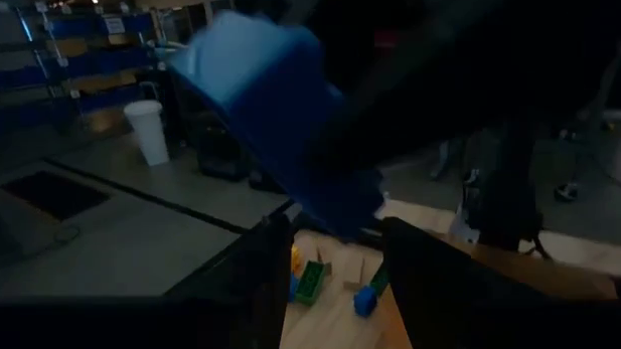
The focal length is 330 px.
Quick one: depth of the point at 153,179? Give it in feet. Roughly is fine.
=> about 10 ft
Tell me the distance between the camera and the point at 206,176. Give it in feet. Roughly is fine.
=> about 10 ft
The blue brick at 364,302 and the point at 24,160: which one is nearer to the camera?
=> the blue brick at 364,302
